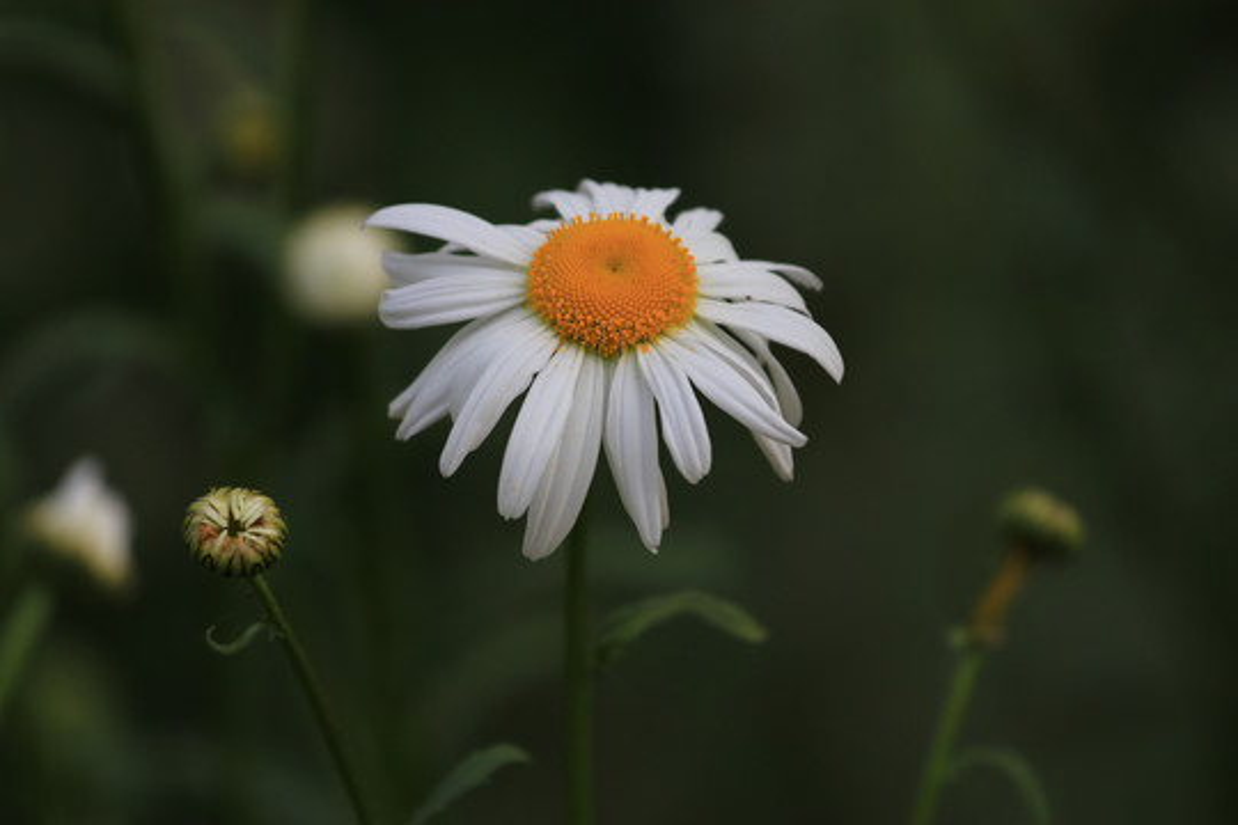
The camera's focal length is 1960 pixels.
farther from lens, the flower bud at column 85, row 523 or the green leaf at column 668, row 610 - The flower bud.
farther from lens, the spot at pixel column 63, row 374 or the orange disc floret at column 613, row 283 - The spot at pixel column 63, row 374.
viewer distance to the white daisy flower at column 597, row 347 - 21.7cm.
